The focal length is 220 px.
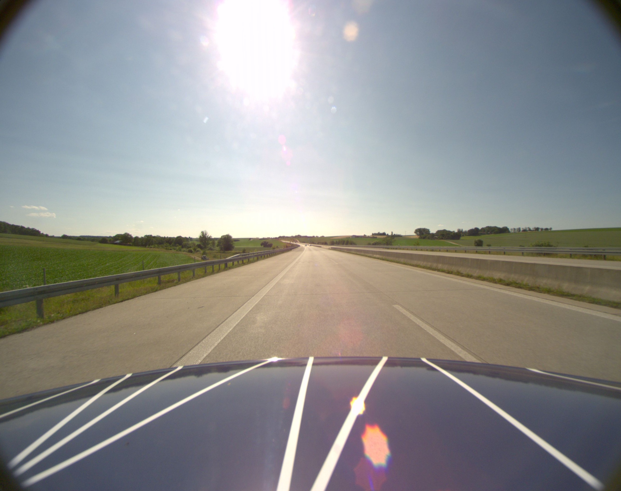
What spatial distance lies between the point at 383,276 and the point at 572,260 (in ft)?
58.3

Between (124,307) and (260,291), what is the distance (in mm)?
4053

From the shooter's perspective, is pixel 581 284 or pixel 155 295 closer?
pixel 581 284

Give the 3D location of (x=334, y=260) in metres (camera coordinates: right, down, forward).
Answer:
(2.31, 1.24, 21.97)

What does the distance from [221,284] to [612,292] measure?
12.0 m

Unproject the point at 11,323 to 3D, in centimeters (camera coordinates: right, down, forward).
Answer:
(-733, 184, 532)

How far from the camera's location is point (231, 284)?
32.3 feet

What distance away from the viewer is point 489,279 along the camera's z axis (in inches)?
321

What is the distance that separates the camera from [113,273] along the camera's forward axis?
5272 cm

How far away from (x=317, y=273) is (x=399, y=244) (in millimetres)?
44327

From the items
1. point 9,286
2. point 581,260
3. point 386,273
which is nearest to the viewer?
point 386,273

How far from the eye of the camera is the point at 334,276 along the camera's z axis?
11.1 m

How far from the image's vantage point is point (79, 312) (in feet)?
19.9

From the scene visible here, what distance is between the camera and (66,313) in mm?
6054

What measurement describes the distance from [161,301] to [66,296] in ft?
6.96

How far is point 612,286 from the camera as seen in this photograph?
4.91 meters

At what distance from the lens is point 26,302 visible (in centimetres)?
486

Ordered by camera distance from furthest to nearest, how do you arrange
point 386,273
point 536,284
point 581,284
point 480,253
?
point 480,253 > point 386,273 > point 536,284 > point 581,284

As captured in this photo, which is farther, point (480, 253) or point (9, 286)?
point (9, 286)

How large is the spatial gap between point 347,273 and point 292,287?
4664mm

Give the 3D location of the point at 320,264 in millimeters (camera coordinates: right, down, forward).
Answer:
(739, 1360, 18390)

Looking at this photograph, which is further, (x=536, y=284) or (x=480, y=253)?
(x=480, y=253)

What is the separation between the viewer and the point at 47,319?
549 centimetres
